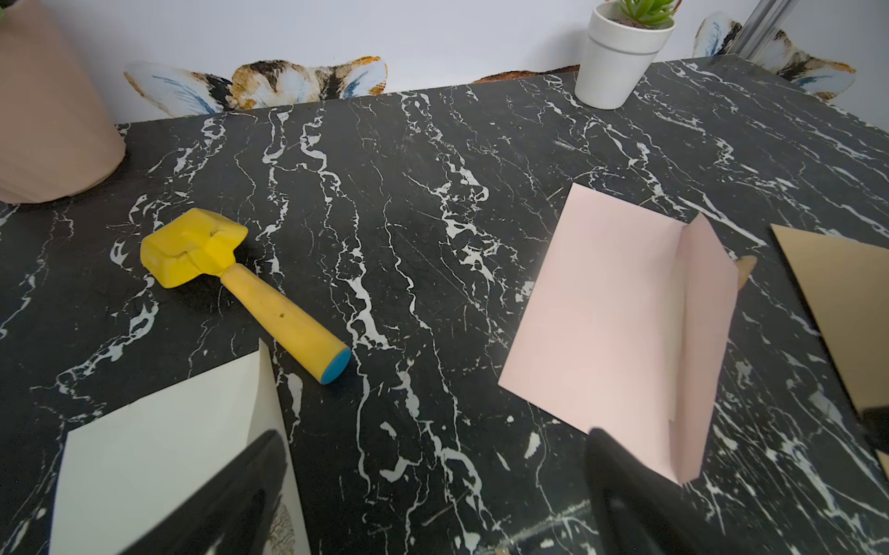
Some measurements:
Question: Sanity check: how long is the blue-capped handle at [231, 279] really? Tell me briefly.
Answer: Looks like 10.5 centimetres.

Question: Compare the depth of the cream-white paper envelope at [159, 457] and the blue-capped handle at [231, 279]. Which is farther? Answer in a sentence.
Answer: The blue-capped handle lies farther out.

